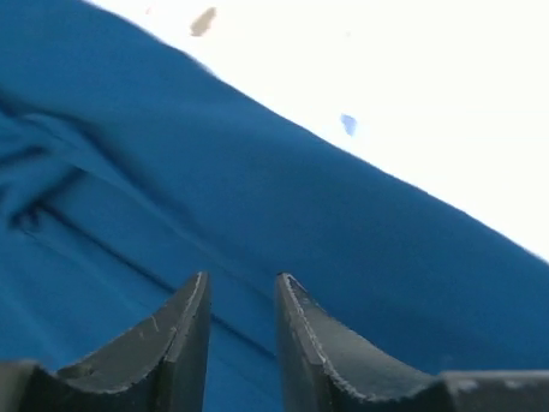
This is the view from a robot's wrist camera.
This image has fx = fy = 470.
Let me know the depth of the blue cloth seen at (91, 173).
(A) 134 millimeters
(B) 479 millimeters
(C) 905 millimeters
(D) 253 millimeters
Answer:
D
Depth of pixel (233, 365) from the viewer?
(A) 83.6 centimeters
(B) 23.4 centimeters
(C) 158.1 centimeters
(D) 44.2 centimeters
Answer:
B
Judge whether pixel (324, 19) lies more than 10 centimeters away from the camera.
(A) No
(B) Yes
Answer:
B
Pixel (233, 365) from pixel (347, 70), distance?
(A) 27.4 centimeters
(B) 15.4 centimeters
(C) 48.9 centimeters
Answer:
B
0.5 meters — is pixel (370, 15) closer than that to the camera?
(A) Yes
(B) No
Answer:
A
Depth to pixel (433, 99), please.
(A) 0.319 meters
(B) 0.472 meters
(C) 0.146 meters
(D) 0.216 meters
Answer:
D
